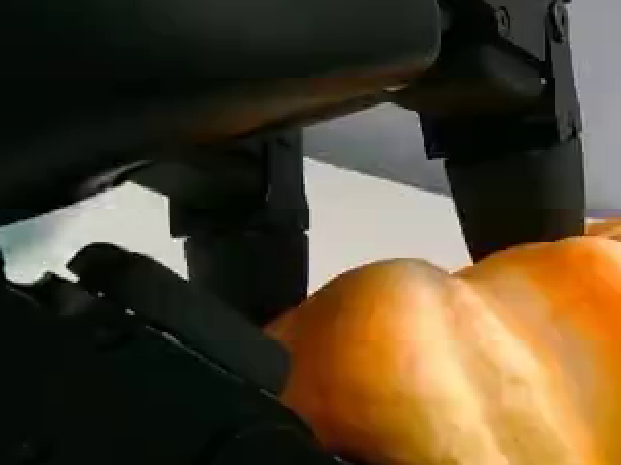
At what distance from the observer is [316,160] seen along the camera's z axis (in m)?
0.49

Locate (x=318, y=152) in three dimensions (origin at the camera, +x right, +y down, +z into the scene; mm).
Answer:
(6, -47, 485)

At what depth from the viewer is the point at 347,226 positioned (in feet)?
1.32

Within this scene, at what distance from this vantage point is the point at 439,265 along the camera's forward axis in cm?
39.5

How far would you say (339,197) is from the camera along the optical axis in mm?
426

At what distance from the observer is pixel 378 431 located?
0.10 meters

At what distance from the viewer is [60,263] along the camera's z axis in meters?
0.33

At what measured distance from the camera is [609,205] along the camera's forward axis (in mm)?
490

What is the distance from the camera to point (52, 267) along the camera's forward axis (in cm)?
33.0

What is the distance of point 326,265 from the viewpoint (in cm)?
37.3
